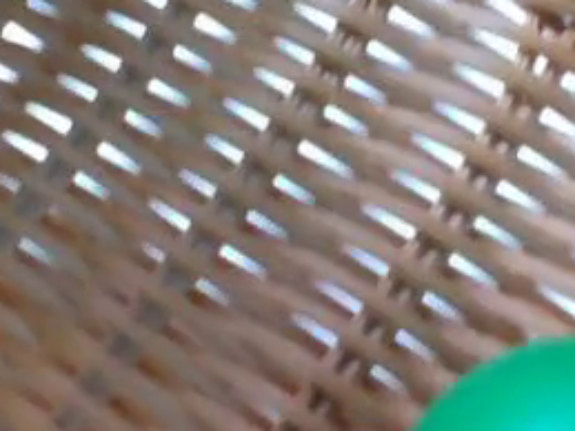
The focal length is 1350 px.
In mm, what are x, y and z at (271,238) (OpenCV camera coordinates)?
(-2, 3, 175)

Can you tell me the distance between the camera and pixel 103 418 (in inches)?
6.63

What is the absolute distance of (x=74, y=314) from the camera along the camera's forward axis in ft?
0.573

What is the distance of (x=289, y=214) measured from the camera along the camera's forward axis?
0.576 feet

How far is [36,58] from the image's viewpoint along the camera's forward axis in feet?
0.628

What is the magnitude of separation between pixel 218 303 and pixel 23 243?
0.029 m

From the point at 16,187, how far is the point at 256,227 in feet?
0.113

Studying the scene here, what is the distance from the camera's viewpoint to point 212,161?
0.181m

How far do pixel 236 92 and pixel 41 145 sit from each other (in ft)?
0.092

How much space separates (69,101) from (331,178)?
0.130ft

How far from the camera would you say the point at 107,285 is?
0.576ft

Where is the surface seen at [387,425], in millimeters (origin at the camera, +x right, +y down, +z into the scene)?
(12, 25, 162)

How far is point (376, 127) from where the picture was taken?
179mm

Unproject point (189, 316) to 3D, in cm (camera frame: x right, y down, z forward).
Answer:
(-1.2, 1.3, 17.2)

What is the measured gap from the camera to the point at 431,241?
17.1 centimetres

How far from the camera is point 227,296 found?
17.2cm
